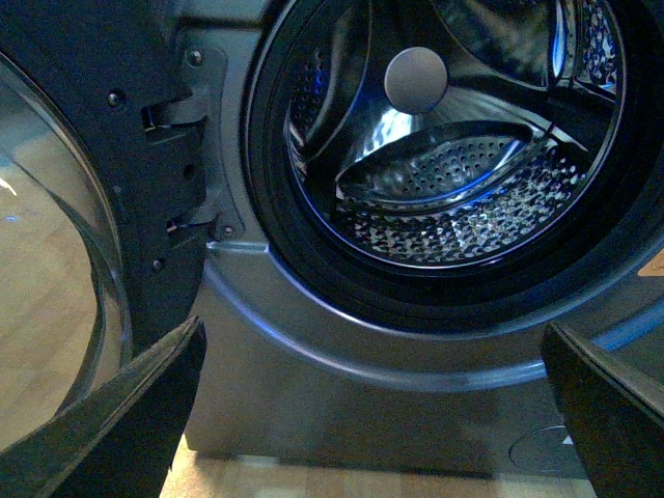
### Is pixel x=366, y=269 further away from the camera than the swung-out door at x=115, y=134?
yes

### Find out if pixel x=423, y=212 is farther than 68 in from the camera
no

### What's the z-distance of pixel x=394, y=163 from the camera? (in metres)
0.792

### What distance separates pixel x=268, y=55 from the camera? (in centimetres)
30.1

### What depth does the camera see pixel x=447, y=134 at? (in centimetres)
76.2

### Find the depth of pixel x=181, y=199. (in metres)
0.316

